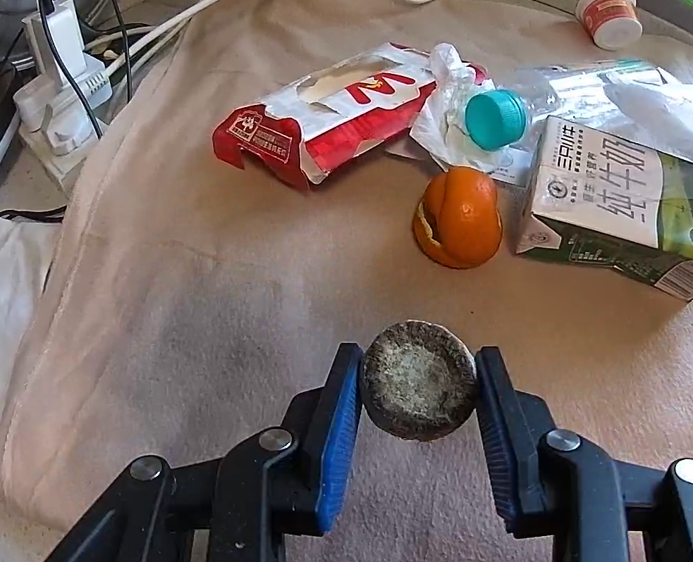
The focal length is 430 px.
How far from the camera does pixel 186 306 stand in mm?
200

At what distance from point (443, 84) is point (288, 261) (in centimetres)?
12.7

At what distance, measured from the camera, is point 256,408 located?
0.171 metres

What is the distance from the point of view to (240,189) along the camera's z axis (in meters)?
0.240

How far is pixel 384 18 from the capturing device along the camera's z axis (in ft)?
1.176

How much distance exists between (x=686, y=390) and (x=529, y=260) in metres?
0.106

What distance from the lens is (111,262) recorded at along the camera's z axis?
0.216 metres

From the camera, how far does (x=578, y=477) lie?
0.206 ft

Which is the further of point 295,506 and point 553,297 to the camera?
point 553,297

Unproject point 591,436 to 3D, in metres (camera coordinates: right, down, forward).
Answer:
(0.100, 0.069, 0.154)

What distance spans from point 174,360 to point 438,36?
0.343m

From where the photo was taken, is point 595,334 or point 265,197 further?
point 265,197

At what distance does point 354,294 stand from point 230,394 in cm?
7.3

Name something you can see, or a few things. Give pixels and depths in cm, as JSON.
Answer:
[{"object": "beige towel", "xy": [217, 283], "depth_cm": 20.6}, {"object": "white power strip", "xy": [60, 105], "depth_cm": 22.9}]

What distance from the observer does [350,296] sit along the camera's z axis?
201 mm

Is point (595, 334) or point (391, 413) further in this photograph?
point (595, 334)

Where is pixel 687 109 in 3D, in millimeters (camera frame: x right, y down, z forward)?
(156, -79, 144)

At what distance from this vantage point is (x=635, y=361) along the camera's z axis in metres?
0.168
